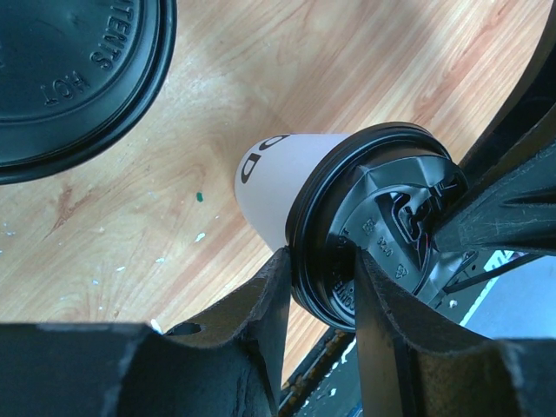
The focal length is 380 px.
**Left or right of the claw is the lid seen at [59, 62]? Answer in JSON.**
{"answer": "left"}

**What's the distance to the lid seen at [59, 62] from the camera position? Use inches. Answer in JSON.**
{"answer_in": 3.2}

